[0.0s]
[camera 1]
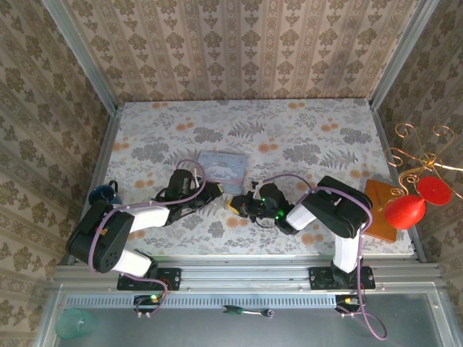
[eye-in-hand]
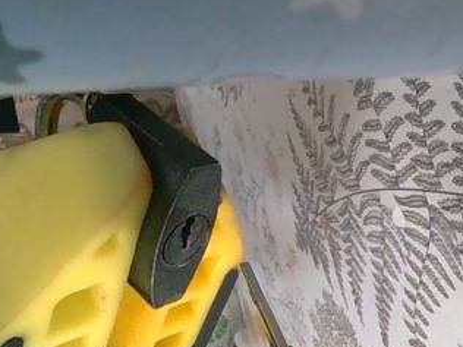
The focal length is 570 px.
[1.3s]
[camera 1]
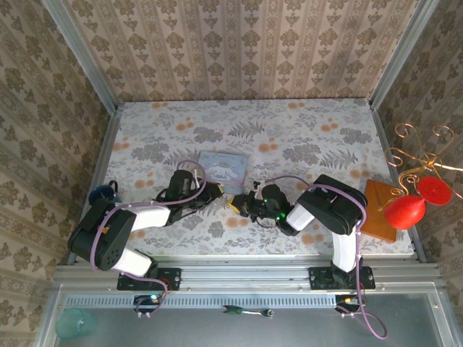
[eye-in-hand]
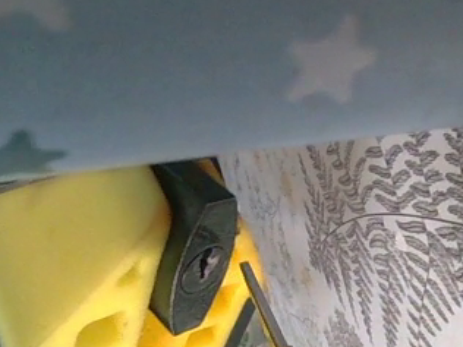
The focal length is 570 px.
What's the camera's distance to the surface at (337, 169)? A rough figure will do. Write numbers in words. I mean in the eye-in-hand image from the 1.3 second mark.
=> seven inches
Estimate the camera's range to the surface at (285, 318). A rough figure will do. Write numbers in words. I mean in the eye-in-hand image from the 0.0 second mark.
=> twelve inches
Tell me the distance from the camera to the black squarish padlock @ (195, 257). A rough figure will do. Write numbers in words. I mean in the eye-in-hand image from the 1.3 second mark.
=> four inches
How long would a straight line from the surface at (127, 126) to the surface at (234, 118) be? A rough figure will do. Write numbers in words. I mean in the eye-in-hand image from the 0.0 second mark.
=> eight inches
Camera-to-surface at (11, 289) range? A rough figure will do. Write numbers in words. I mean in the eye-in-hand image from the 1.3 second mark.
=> four inches
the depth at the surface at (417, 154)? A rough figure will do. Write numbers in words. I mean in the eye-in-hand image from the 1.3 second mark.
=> five inches
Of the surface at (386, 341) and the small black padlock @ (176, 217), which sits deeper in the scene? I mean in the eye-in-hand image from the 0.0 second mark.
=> the surface at (386, 341)
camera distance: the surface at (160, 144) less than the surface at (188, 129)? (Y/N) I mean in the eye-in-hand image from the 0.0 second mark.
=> Y
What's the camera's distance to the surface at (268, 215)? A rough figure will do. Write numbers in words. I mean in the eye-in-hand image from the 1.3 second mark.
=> thirteen inches
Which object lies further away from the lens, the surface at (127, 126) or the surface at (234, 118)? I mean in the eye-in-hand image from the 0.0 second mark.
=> the surface at (234, 118)
